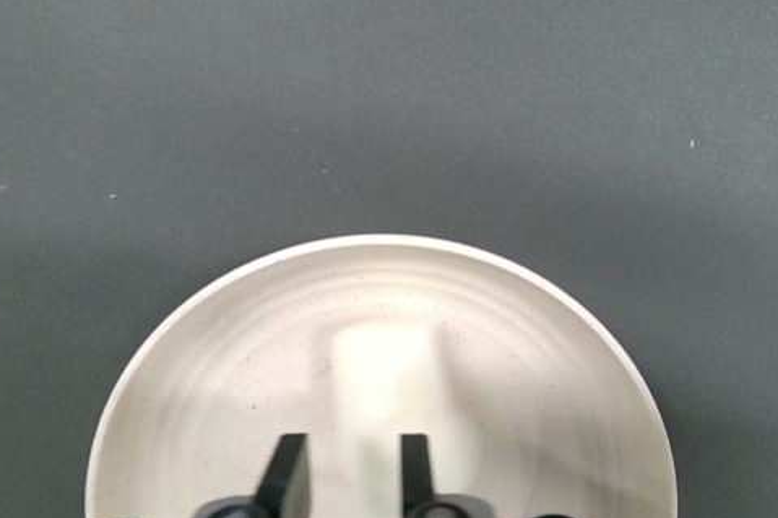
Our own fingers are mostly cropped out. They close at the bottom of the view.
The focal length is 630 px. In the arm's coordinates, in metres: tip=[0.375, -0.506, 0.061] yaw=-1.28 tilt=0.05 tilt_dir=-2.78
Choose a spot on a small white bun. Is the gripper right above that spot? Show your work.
Small white bun: at (387, 366)
Where the gripper would land: (365, 411)
Error right in the picture: about 0.008 m
Error up in the picture: about 0.017 m
Picture right, in the arm's axes = (cos(yaw), sin(yaw)) = (cos(-1.28), sin(-1.28)) = (0.287, -0.958)
Picture up, in the arm's axes = (-sin(yaw), cos(yaw)) = (0.958, 0.287)
Move = error right * picture right + error up * picture up = 0.008 * (0.287, -0.958) + 0.017 * (0.958, 0.287) = (0.019, -0.003) m
Goal = tip + move = (0.375, -0.506) + (0.019, -0.003) = (0.394, -0.509) m
Length of the move = sqrt(0.019^2 + (-0.003)^2) = 0.019 m
Lined up (within 0.02 m)? 0.019 < 0.02, so yes
